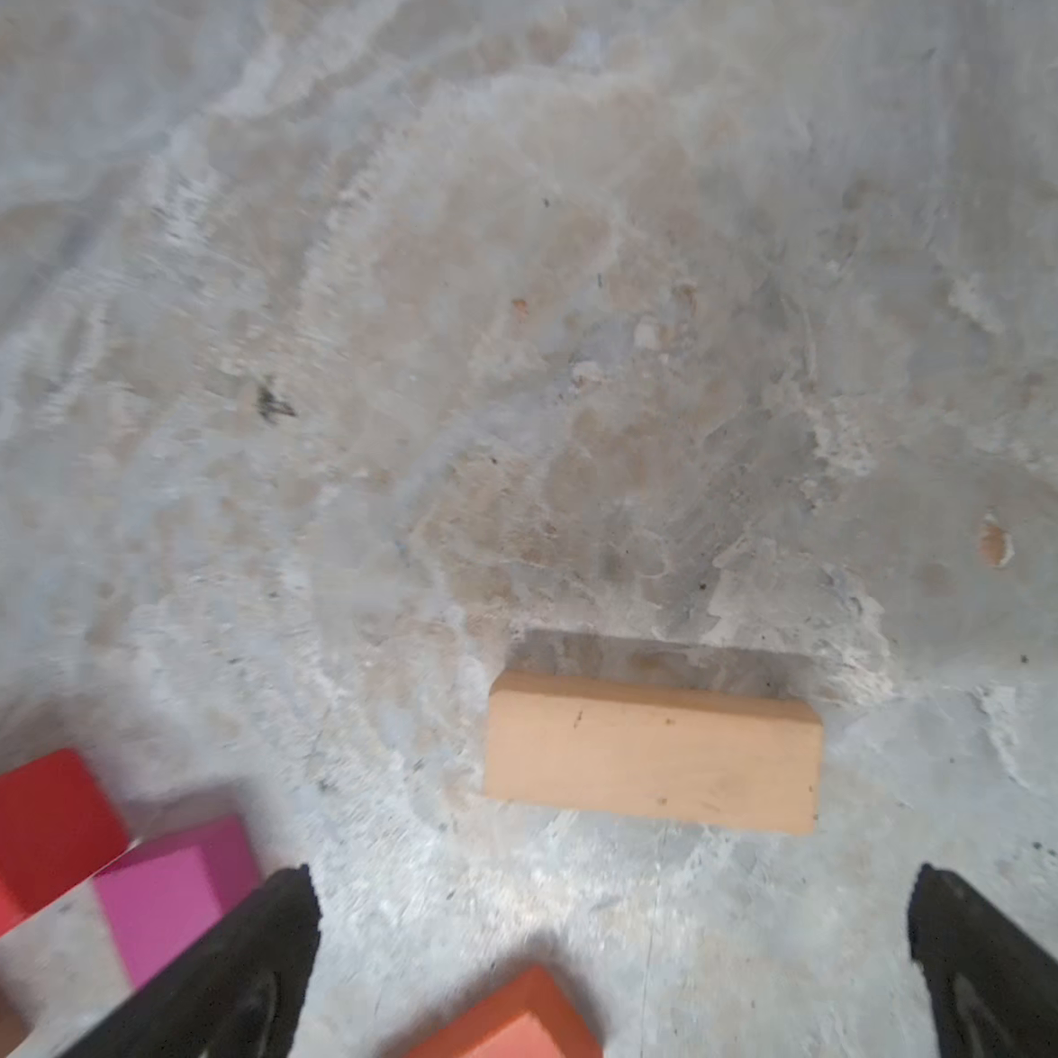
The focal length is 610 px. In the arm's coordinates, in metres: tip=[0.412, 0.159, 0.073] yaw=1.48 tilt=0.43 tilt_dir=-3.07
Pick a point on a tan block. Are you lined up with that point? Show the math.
Tan block: at (649, 752)
Spot straight below the gripper: (617, 788)
Offset right in the image ≈ 0.007 m
Offset up in the image ≈ 0.008 m
Image right, in the arm's axes = (cos(yaw), sin(yaw)) = (cos(1.48), sin(1.48)) = (0.091, 0.996)
Image up, in the arm's axes = (-sin(yaw), cos(yaw)) = (-0.996, 0.091)
Move = offset right × image right + offset up × image up = 0.007 × (0.091, 0.996) + 0.008 × (-0.996, 0.091) = (-0.007, 0.008) m
New position = tip + move = (0.412, 0.159) + (-0.007, 0.008) = (0.405, 0.167) m
Distance to move = √((-0.007)² + 0.008²) = 0.011 m
Lined up (within 0.02 m)? 0.011 < 0.02, so yes
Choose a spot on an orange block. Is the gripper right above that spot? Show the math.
Orange block: at (523, 1022)
Spot straight below the gripper: (617, 788)
Offset right in the image ≈ -0.021 m
Offset up in the image ≈ -0.053 m
Image right, in the arm's axes = (cos(yaw), sin(yaw)) = (cos(1.48), sin(1.48)) = (0.091, 0.996)
Image up, in the arm's axes = (-sin(yaw), cos(yaw)) = (-0.996, 0.091)
Move = offset right × image right + offset up × image up = -0.021 × (0.091, 0.996) + (-0.053) × (-0.996, 0.091) = (0.051, -0.026) m
New position = tip + move = (0.412, 0.159) + (0.051, -0.026) = (0.463, 0.133) m
Distance to move = √(0.051² + (-0.026)²) = 0.057 m
Lined up (within 0.02 m)? 0.057 ≥ 0.02, so no
